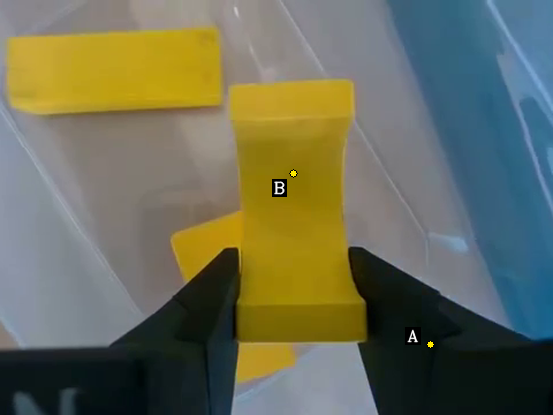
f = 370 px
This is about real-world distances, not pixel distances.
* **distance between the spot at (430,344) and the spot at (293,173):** 4.9 cm.
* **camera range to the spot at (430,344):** 6.2 cm.
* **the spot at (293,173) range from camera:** 9.4 cm.
